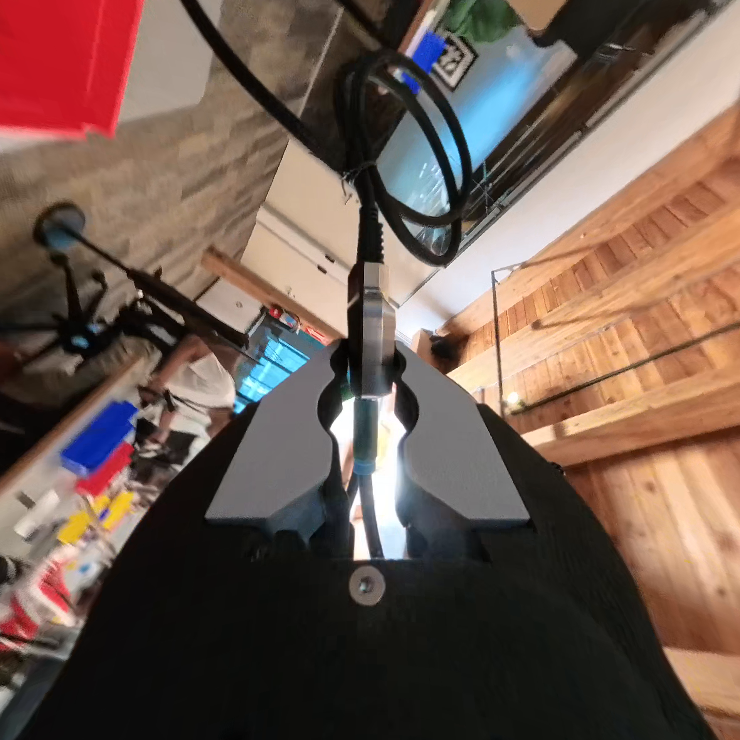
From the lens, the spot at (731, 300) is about 216 cm away.
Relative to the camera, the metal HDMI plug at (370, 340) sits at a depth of 12 cm.
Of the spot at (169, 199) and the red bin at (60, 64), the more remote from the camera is the spot at (169, 199).
